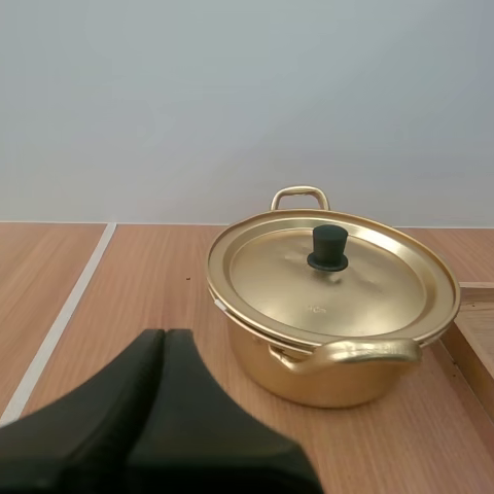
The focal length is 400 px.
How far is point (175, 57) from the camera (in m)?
0.404
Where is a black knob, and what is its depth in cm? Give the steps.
Position in the image: (327, 256)
Endpoints: (327, 224), (327, 271)
Size in pixels = 271 - 224 = 47 px
Actual size ≈ 3.2 cm
Distance = focal length · actual size / size in pixels = 400 · 3.2 / 47 = 27.2 cm
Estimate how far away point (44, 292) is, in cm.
37.7
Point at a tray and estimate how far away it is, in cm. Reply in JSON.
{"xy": [487, 342], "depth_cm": 30.4}
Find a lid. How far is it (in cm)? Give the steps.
Position in the image: (368, 282)
Endpoints: (228, 228), (435, 336)
Size in pixels = √((435 - 228)² + (336 - 228)²) = 233 px
Actual size ≈ 16.6 cm
Distance = focal length · actual size / size in pixels = 400 · 16.6 / 233 = 28.5 cm
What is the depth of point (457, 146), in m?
0.436
